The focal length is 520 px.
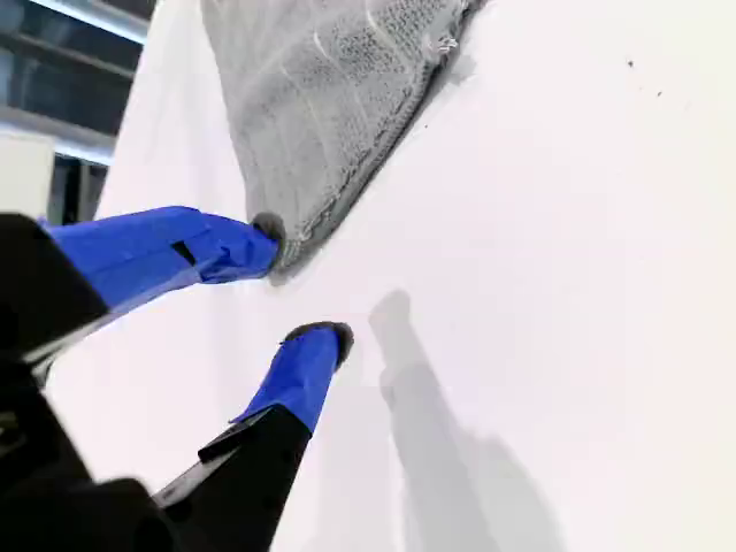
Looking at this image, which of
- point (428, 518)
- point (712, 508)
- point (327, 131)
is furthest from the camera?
point (327, 131)

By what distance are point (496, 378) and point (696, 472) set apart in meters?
0.043

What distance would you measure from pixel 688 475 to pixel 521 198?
0.066 m

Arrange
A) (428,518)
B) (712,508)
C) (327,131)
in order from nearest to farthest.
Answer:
(712,508) < (428,518) < (327,131)

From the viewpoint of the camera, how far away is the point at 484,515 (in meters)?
0.116

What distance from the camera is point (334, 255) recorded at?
0.581 ft

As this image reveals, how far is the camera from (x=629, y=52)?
0.357 ft

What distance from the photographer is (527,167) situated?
0.124 meters

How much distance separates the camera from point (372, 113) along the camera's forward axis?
0.160 m

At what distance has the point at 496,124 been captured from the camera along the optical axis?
5.28 inches

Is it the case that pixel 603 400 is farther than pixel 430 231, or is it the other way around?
pixel 430 231

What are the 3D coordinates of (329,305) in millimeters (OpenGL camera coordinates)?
(-14, -10, -175)

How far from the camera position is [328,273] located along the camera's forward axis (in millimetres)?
178

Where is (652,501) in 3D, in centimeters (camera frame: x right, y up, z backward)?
(4.9, -4.0, -9.1)

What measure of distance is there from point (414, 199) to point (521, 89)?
0.135ft

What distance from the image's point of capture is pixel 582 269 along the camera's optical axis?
0.356 ft

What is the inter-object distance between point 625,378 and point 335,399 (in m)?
0.090

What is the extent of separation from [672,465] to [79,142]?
1.367 m

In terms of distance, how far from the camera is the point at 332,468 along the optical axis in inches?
6.28

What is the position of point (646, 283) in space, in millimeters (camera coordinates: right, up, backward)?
(51, -2, -98)

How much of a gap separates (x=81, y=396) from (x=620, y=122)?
394 mm

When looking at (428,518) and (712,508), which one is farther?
(428,518)

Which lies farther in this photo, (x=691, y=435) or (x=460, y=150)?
(x=460, y=150)
